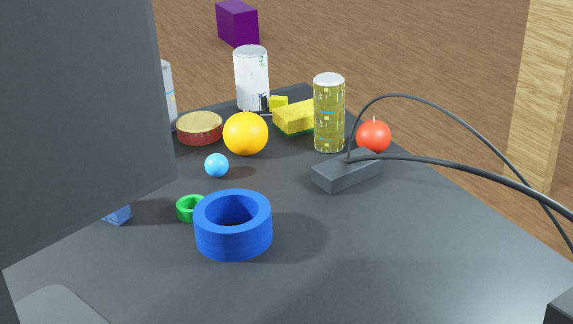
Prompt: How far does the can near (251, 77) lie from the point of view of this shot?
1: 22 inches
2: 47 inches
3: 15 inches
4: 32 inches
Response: 2

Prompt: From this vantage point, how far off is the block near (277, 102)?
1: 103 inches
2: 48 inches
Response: 2

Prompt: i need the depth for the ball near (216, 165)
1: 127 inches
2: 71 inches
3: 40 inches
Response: 3

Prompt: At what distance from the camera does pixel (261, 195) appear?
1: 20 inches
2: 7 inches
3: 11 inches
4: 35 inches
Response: 4

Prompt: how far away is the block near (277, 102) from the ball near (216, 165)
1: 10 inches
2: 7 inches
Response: 1

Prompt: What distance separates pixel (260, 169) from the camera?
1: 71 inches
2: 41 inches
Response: 2

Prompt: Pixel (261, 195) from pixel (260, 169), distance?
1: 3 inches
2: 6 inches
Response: 2

